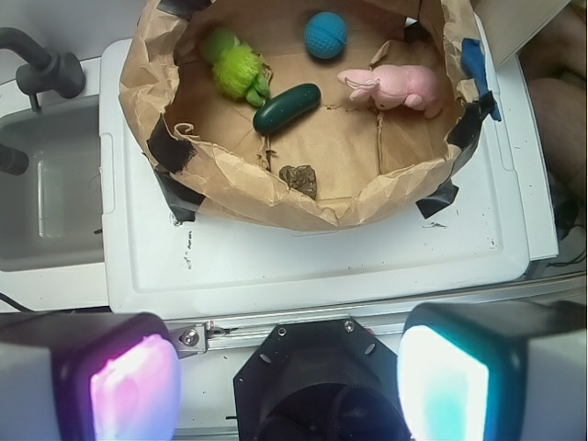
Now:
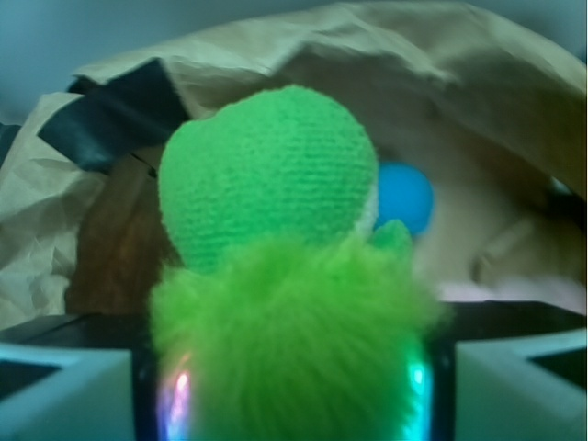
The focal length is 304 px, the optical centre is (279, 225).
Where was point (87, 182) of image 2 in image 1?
[180, 26]
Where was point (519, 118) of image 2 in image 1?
out of view
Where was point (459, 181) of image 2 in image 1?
[353, 32]
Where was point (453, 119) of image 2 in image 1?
out of view
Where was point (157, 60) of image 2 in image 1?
out of view
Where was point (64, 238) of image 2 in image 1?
[169, 55]
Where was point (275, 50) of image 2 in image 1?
out of view
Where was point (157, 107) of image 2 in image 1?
out of view
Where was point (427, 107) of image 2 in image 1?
out of view
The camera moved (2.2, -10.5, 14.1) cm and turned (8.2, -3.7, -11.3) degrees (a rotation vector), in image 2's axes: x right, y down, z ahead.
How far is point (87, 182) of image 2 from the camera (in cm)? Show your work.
Same point in image 1: (180, 26)
Lens distortion: too large to triangulate
Depth by eye ≈ 7.9 cm
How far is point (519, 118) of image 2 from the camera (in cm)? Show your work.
Same point in image 1: out of view, so can't triangulate
Depth by eye ≈ 11.7 cm
